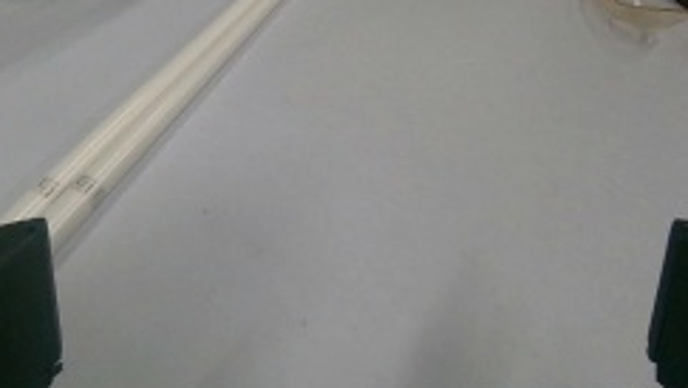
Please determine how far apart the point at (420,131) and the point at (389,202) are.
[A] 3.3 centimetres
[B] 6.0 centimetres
A
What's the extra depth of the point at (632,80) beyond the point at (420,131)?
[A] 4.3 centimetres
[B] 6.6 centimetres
A
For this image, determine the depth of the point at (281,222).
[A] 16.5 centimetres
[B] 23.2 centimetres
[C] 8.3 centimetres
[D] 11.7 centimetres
A
